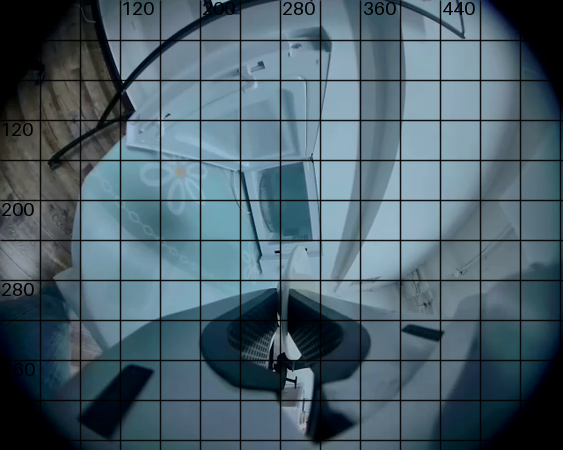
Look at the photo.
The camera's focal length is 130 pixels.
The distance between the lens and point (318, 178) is 82.3 cm.
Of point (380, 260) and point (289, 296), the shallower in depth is point (289, 296).
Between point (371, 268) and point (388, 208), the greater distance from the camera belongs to point (371, 268).
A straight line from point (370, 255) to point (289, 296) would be 161.8 cm long.
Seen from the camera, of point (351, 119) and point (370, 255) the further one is point (370, 255).
